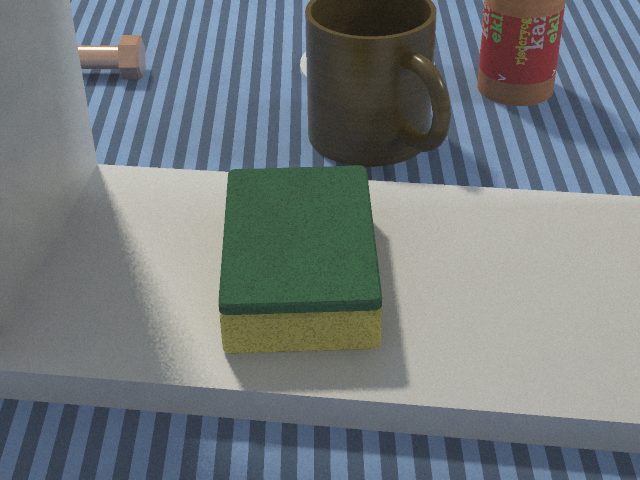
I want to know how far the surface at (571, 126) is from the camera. 63.1 cm
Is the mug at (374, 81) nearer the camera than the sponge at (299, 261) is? no
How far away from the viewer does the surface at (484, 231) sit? 51.8 cm
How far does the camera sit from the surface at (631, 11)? 76.0 cm
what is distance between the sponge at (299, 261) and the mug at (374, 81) 15.1 cm
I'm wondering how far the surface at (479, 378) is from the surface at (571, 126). 24.8 cm
